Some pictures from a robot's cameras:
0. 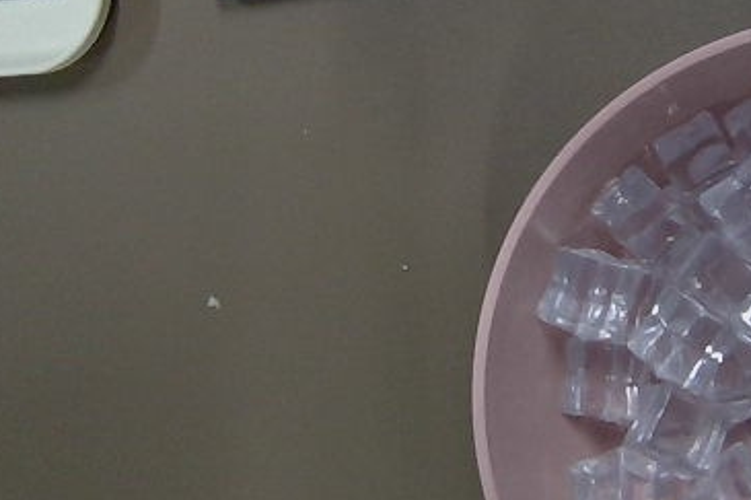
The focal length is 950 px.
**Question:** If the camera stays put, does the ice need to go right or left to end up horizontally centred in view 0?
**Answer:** left

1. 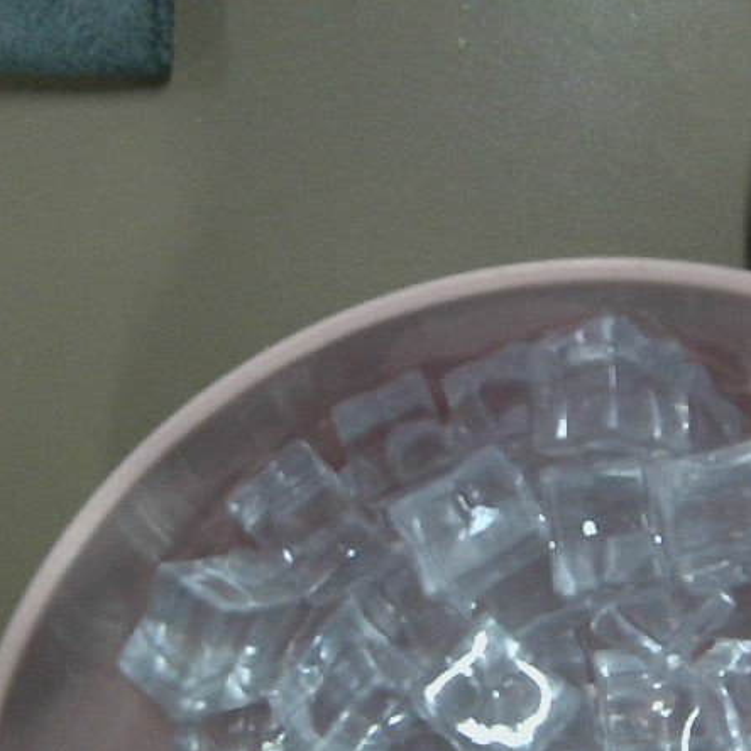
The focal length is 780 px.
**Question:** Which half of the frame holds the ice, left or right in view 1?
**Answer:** left

